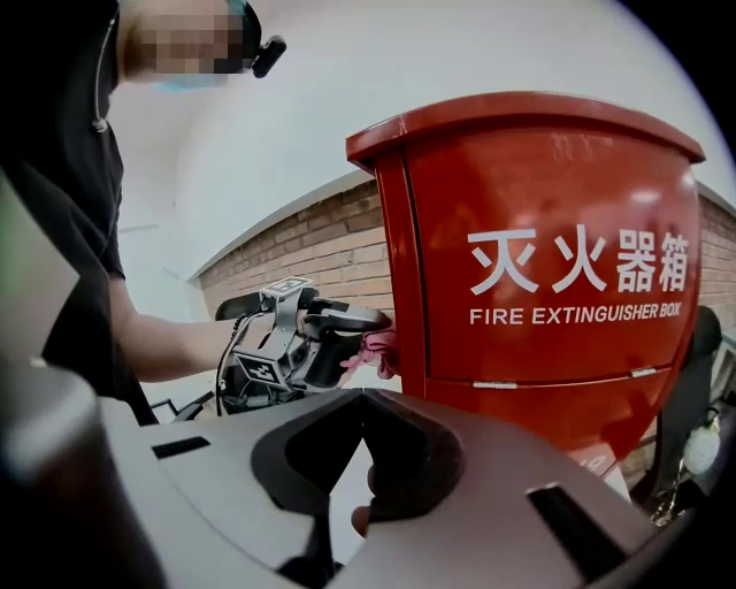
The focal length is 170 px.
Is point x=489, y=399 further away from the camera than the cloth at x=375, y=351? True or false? False.
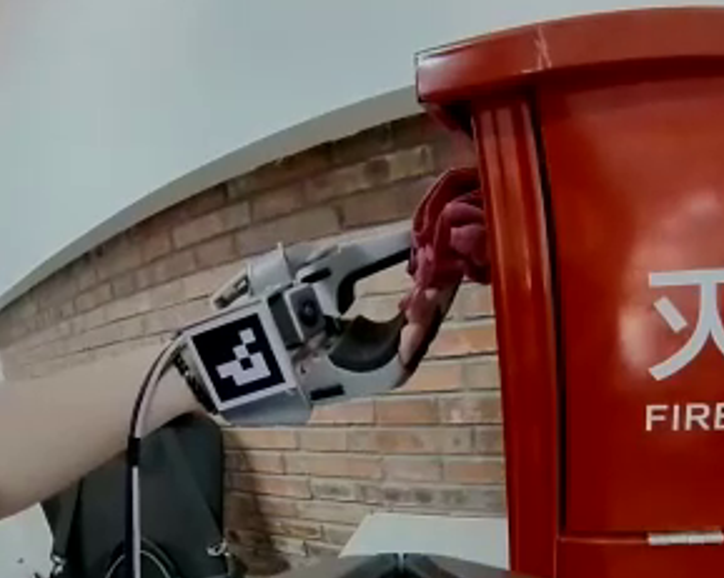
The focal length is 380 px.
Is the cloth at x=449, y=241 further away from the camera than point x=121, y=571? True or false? False.
